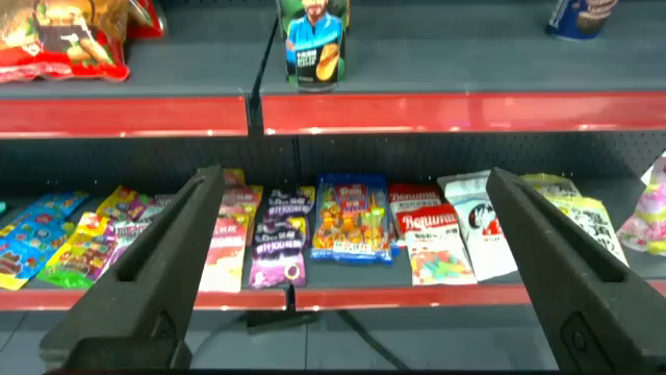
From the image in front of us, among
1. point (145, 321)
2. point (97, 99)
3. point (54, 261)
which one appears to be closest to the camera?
point (145, 321)

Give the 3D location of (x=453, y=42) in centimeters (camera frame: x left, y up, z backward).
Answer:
(-15.8, 20.5, -45.6)

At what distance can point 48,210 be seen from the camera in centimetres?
79.1

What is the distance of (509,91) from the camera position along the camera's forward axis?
1.174 feet

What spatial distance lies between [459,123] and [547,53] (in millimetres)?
178

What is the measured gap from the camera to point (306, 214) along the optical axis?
754 mm

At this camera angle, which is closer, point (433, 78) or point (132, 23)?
point (433, 78)

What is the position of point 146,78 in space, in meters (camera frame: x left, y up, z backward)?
(0.218, 0.135, -0.393)

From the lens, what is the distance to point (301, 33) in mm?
326

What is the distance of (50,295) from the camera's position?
0.69 meters

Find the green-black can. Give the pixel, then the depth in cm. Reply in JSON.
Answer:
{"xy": [315, 42], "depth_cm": 32.9}

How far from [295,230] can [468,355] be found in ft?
2.06

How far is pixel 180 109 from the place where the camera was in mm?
365

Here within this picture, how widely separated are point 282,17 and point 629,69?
393mm

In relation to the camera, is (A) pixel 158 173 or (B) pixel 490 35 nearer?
(B) pixel 490 35

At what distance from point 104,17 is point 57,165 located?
575 mm

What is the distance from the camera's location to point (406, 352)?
95.2 cm

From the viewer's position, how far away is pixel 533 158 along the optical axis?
0.82 metres
